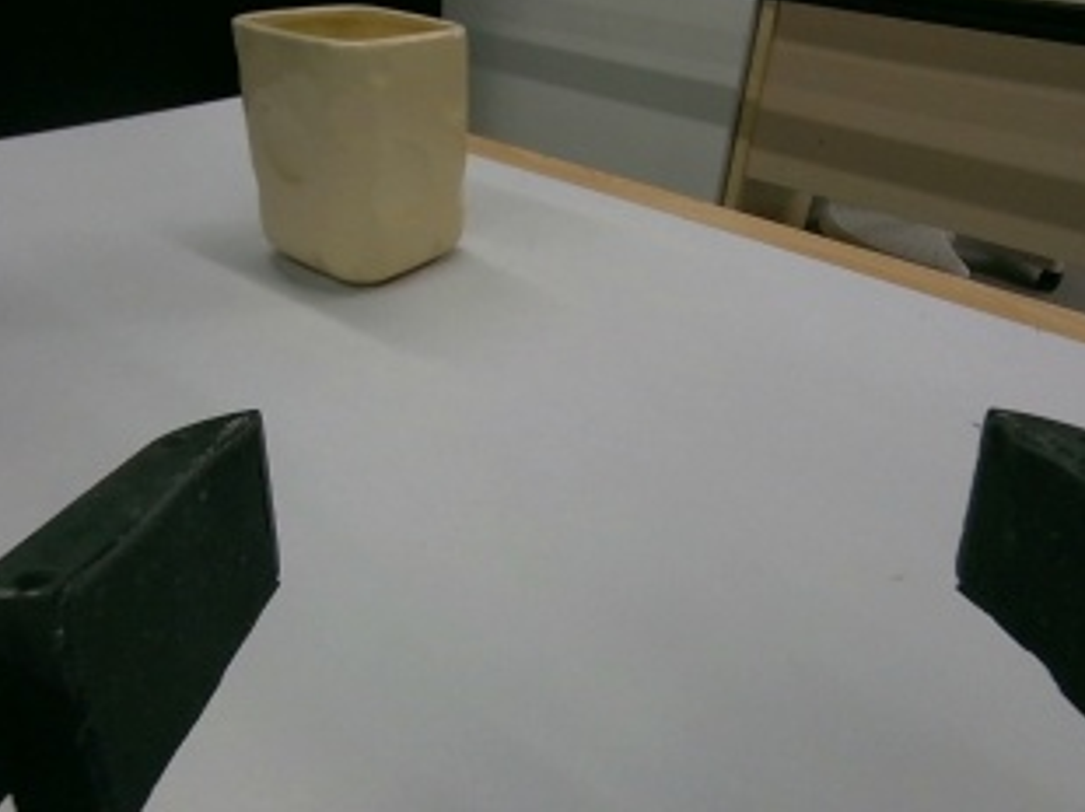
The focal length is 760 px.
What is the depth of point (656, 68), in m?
1.51
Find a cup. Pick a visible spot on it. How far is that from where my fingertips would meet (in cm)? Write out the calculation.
Where the fingertips would meet: pixel (611, 436), depth ≈ 11.2 cm
Cup: pixel (348, 68), depth ≈ 30.4 cm
Forward = object depth - fingertip depth = 30.4 - 11.2 = 19.2 cm
Right of the fingertips ≈ -9.0 cm
Down from the fingertips ≈ -13.6 cm
Distance = √(forward² + right² + down²) = √(19.2² + (-9.0)² + (-13.6)²) = 25.2 cm
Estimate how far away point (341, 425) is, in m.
0.28
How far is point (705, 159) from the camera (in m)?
1.54
